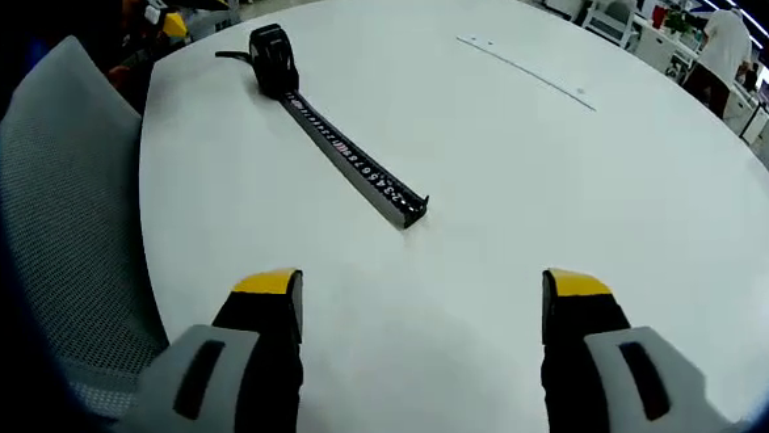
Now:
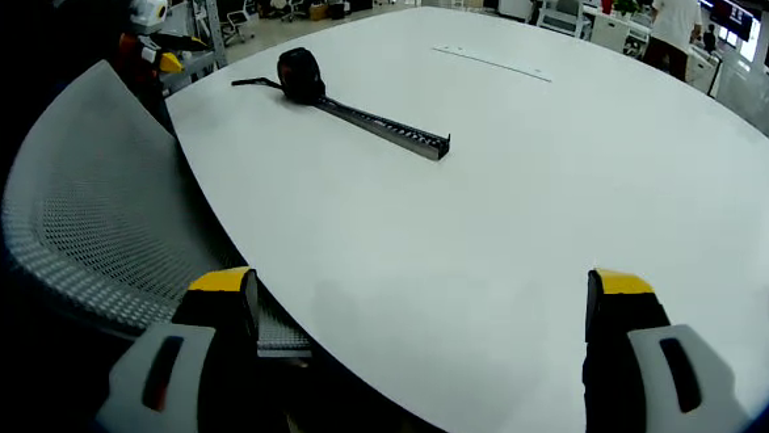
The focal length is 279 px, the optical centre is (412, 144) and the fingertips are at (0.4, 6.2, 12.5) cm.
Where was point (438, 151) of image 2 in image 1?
[405, 217]
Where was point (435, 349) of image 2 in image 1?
out of view
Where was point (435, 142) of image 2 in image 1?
[404, 201]
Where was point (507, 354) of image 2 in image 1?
out of view
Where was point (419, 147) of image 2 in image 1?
[383, 202]
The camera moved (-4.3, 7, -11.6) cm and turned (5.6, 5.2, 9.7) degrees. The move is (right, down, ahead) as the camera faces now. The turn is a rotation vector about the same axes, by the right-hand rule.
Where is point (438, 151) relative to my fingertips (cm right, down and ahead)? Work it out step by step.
Match in image 1: (405, 217)
Lens distortion: small
With the camera's turn undone = (405, 217) rotated by (-5.6, -5.2, -9.7) degrees = (394, 250)
Disparity in y = 250 - 151 = 99 px
Pixels from centre = 250 - 144 = 106 px
Depth = (focal length · move down - pixels from centre · move ahead) / disparity = (279 · 7 - 106 · (-11.6)) / 99 = (1953 - (-1229.6)) / 99 = 3182.6 / 99 = 32.1 cm
Right of the camera = (x - centre x) · depth / focal length = (438 - 412) · 32.1 / 279 = 3.0 cm
Down from the camera = (y - centre y) · depth / focal length = (151 - 144) · 32.1 / 279 = 0.8 cm
From the fingertips = (right, down, depth) - fingertips = (3.0, 0.8, 32.1) - (0.4, 6.2, 12.5) = (2.6, -5.4, 19.6) cm
Would closing now pinch that exact spot? no
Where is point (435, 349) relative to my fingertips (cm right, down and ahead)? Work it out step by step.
Match in image 1: out of view, so can't triangulate
Depth by eye ≈ 15.9 cm
Right of the camera ≈ 1.6 cm
Down from the camera ≈ 14.6 cm
From the fingertips = (right, down, depth) - fingertips = (1.6, 14.6, 15.9) - (0.4, 6.2, 12.5) = (1.2, 8.4, 3.4) cm
Would closing now pinch that exact spot? no
